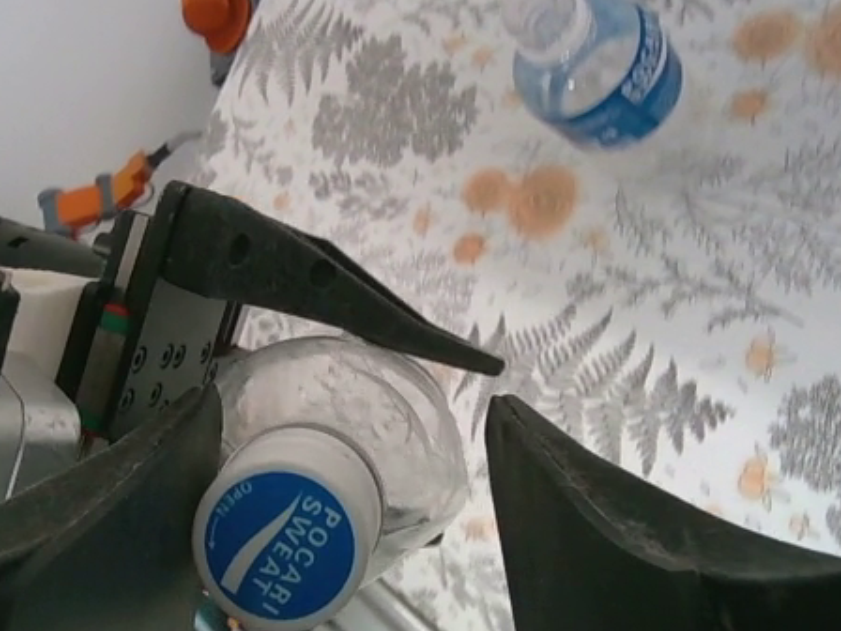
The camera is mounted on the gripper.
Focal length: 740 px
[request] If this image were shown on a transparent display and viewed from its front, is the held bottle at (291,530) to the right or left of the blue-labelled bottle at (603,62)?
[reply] left
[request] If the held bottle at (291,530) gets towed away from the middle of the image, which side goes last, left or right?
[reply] right
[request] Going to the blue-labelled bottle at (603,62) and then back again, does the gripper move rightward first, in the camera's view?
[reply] yes
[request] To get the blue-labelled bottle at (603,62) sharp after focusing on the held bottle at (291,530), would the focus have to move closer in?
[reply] no
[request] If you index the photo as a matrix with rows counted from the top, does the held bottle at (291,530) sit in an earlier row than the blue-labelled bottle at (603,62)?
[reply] no
